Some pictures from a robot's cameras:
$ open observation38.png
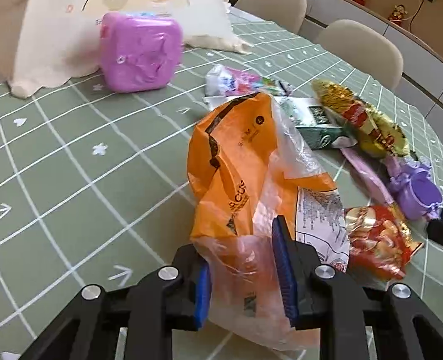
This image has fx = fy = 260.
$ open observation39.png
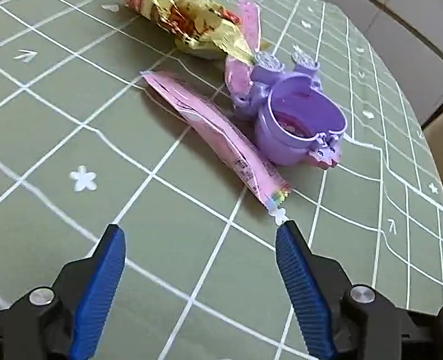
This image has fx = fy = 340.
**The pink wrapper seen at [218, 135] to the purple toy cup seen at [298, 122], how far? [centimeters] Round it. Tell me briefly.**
Around 7 cm.

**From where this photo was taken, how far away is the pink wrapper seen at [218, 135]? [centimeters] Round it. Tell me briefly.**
Looks like 20 cm.

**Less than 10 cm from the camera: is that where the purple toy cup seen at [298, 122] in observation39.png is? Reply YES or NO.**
NO

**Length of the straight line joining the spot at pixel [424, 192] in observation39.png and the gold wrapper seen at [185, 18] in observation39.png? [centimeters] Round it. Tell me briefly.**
That's roughly 27 cm.

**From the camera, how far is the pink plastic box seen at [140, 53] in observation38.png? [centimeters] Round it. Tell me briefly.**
Depth: 22 cm.

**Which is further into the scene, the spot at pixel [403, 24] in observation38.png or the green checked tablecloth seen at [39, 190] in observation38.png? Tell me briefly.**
The spot at pixel [403, 24] in observation38.png sits farther back.

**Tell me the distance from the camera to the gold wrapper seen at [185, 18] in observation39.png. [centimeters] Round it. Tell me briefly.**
Depth: 22 cm.

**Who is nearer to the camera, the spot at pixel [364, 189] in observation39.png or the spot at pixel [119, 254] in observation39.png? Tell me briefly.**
The spot at pixel [119, 254] in observation39.png is closer.

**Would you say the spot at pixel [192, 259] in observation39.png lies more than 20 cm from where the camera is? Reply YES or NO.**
NO

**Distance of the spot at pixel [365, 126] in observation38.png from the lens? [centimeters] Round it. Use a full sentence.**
The spot at pixel [365, 126] in observation38.png sits about 26 cm away.

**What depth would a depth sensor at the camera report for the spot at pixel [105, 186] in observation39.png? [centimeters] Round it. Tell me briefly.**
Somewhere near 16 cm.

